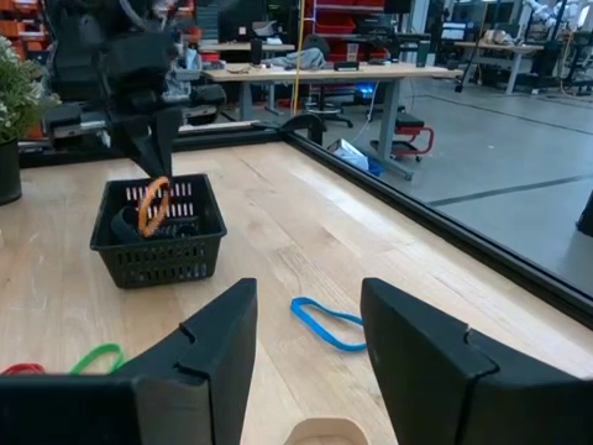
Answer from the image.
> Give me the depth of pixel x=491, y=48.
17.7 ft
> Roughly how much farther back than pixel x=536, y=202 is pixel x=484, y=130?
5.5 ft
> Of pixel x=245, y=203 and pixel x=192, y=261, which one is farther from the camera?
Pixel x=245, y=203
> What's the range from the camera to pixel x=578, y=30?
16.8 ft
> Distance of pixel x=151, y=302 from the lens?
1.1 ft
